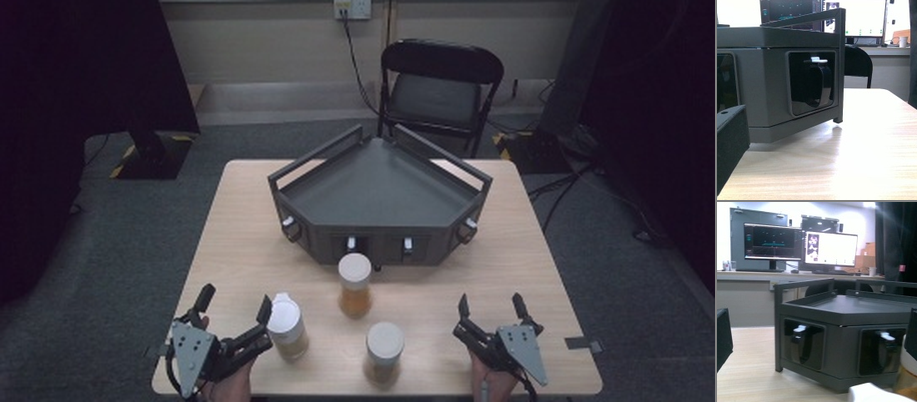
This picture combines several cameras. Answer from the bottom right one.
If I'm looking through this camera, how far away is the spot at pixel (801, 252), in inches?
around 79.0 inches
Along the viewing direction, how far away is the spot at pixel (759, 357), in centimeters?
around 37.2 centimeters
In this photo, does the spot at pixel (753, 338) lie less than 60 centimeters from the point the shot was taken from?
yes
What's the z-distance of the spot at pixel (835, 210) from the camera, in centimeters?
around 399.9 centimeters
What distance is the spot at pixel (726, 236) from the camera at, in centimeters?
around 341.2 centimeters
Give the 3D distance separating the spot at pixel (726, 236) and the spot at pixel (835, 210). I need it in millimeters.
around 2363 millimeters
